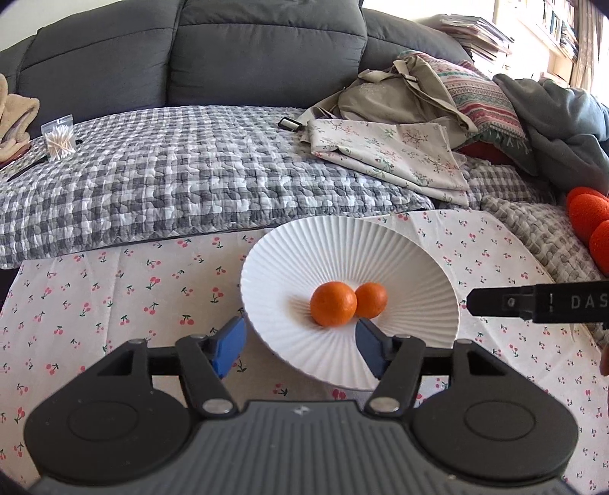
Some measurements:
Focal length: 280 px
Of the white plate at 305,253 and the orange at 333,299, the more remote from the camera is the white plate.
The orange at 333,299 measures 4.3 cm across.
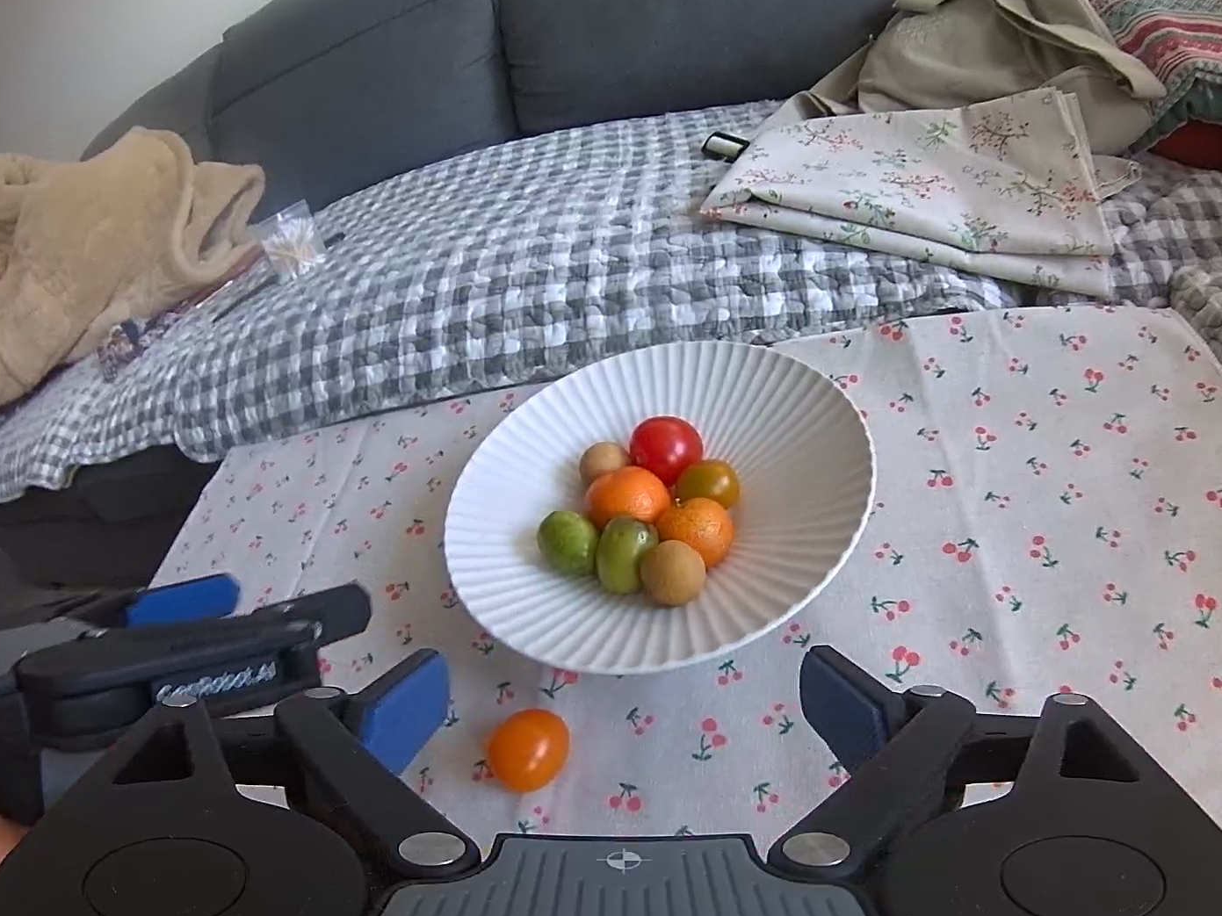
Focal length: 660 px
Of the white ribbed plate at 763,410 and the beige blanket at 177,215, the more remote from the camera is the beige blanket.
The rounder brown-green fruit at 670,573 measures 2.7 cm across.
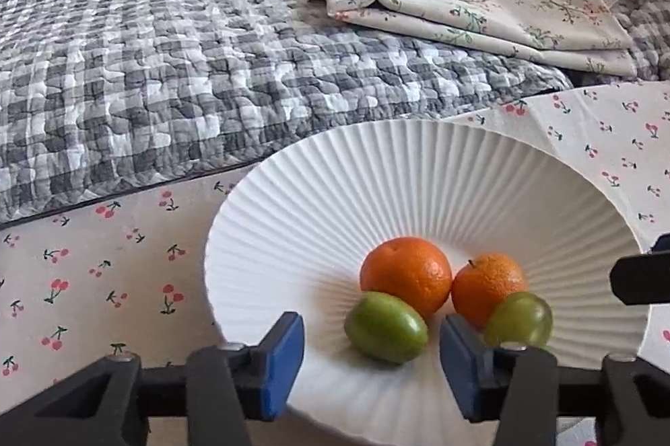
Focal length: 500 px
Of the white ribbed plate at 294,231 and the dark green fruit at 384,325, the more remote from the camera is the white ribbed plate.
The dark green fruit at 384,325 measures 3.4 cm across.
